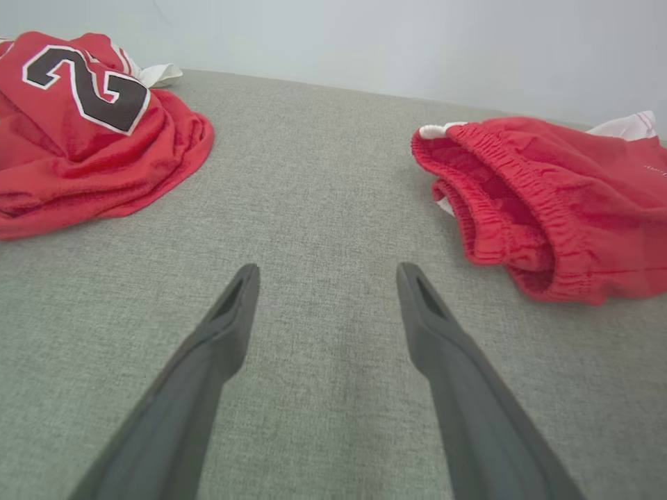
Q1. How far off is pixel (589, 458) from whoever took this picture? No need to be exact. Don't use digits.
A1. Fourteen centimetres.

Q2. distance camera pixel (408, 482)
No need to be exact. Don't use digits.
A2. Thirteen centimetres.

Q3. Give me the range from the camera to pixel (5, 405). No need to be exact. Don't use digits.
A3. Thirteen centimetres.

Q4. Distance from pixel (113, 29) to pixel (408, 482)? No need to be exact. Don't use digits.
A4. Sixty-seven centimetres.

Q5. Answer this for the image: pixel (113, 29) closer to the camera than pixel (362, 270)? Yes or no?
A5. No.

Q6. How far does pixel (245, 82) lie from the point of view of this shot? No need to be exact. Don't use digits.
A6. Thirty-seven centimetres.

